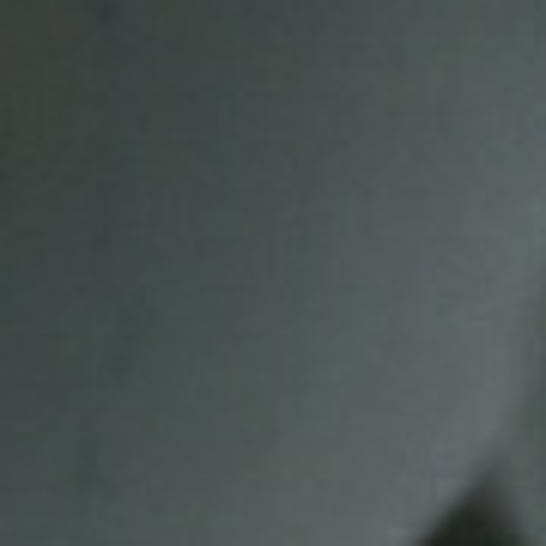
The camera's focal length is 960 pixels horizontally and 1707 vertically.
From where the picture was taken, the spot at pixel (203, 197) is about 19.4 centimetres away.
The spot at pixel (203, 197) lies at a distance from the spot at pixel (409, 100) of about 4.3 centimetres.
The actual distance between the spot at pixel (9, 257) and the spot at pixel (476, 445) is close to 10.1 centimetres.
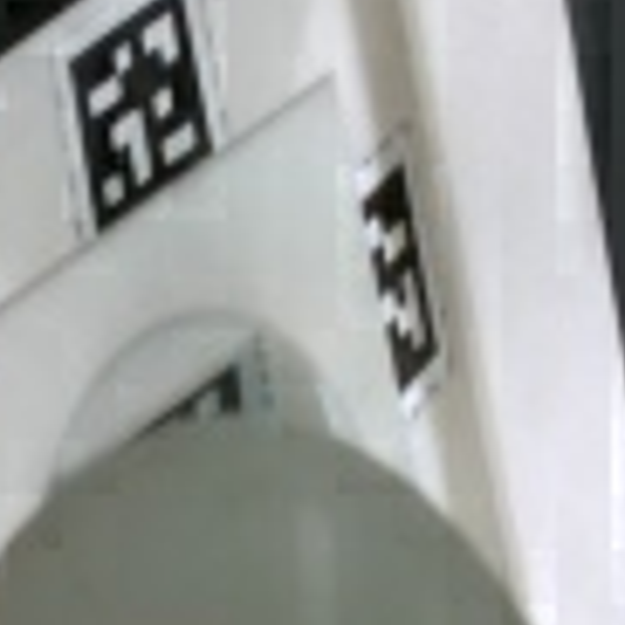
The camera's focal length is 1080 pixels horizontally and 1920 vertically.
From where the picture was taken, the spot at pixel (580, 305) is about 17.3 centimetres away.
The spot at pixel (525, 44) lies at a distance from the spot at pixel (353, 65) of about 2.8 centimetres.
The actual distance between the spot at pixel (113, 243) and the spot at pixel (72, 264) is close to 0.5 centimetres.
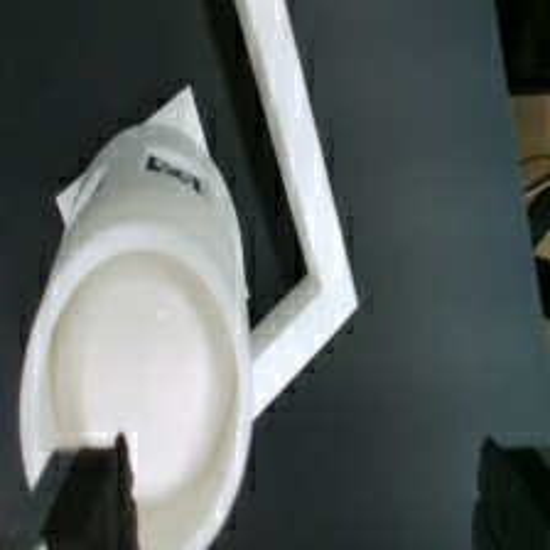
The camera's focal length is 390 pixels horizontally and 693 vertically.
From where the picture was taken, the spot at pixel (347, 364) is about 30.2 centimetres away.
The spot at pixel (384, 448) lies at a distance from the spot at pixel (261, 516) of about 10.5 centimetres.
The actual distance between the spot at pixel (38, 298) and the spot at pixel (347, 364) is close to 21.3 centimetres.
